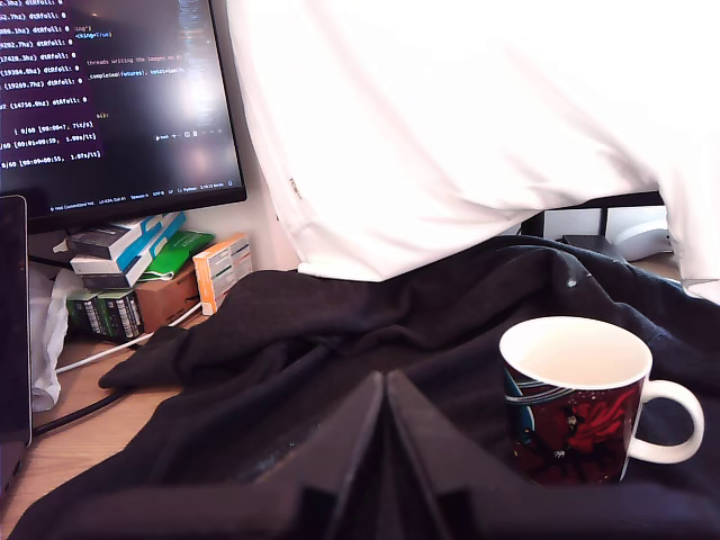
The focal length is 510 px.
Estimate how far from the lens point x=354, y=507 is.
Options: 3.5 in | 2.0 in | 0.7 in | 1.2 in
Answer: 3.5 in
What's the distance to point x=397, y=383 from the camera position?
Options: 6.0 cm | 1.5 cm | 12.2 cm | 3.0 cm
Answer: 12.2 cm
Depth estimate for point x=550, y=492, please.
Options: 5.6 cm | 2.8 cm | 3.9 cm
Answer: 5.6 cm
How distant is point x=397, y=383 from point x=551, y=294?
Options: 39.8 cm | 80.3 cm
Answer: 39.8 cm
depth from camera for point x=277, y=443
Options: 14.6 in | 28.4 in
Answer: 14.6 in
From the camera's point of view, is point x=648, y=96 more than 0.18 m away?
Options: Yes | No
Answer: Yes
